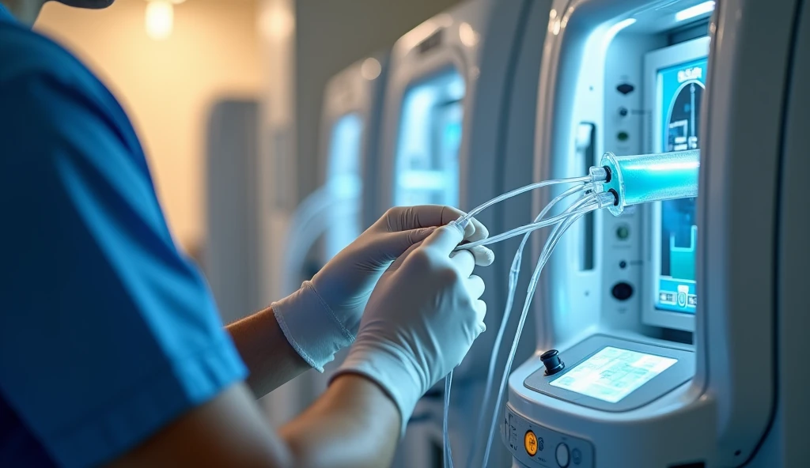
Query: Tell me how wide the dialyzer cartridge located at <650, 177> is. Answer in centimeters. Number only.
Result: 4.7
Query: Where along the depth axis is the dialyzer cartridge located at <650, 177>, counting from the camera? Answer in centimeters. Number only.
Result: 108.0
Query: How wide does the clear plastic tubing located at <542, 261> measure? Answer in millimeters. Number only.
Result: 6
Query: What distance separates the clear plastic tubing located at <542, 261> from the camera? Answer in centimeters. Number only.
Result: 116.9
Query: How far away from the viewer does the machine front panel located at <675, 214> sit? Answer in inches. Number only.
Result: 47.6
